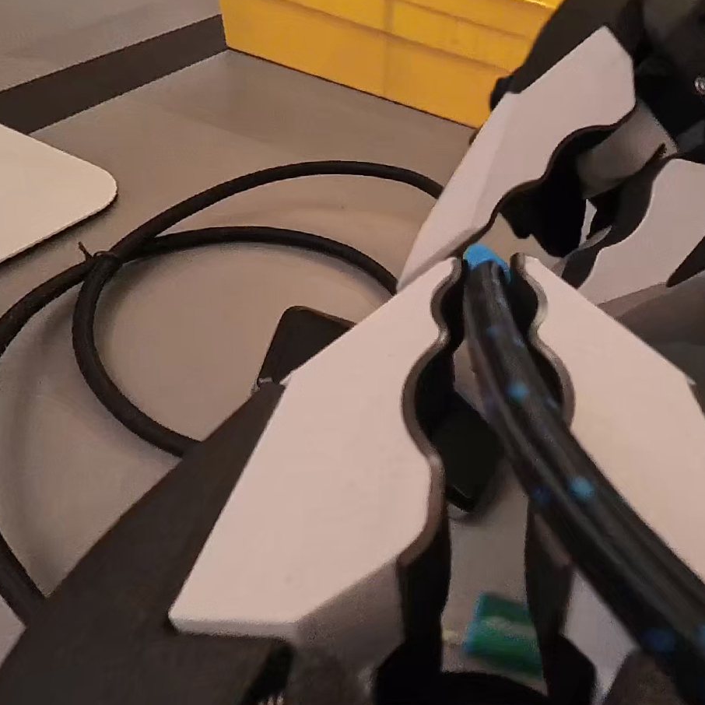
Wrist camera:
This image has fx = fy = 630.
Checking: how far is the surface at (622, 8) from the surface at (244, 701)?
202 millimeters
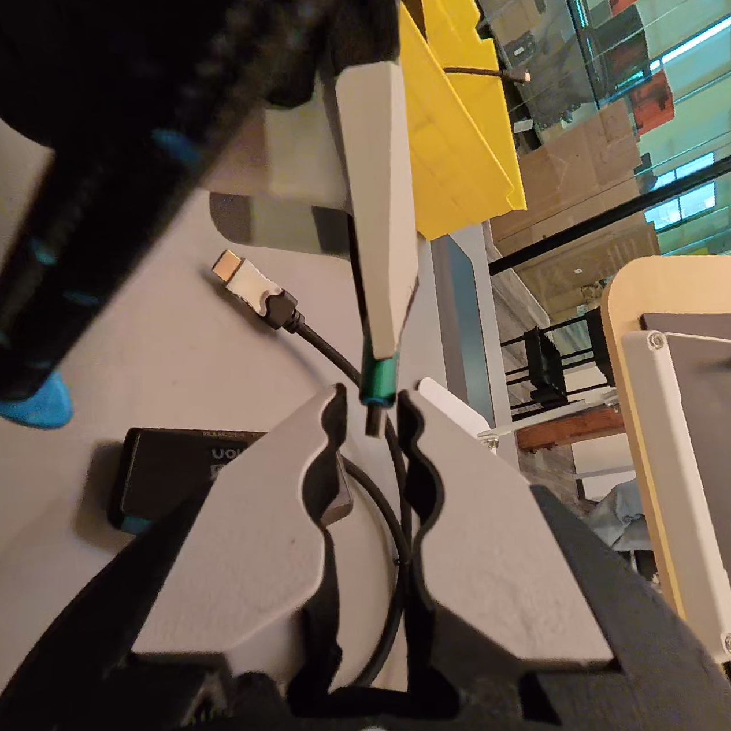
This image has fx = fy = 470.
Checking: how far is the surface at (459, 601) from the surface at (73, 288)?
89 millimeters
